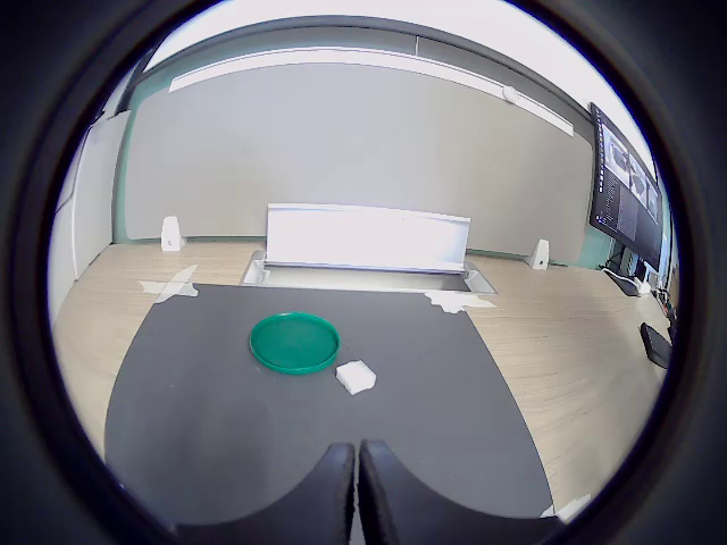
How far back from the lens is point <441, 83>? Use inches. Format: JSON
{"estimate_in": 14.7}

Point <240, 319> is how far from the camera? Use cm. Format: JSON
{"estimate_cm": 31.5}

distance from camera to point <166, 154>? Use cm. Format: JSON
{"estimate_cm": 37.2}

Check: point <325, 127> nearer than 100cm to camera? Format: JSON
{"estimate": true}

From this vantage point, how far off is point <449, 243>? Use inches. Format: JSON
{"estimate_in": 19.5}

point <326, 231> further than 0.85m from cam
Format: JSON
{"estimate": false}

